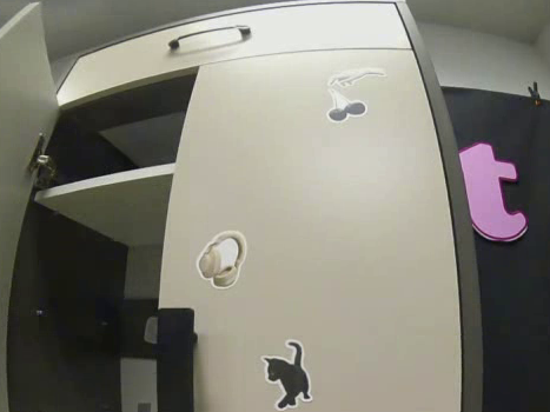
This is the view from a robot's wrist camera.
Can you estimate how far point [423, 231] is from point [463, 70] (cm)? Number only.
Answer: 164.0
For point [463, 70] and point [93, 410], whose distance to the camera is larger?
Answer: point [463, 70]
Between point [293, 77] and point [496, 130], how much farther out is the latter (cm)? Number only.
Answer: 45.4
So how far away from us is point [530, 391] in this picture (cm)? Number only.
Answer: 51.4
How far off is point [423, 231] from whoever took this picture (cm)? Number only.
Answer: 27.0
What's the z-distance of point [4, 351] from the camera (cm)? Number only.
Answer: 31.5
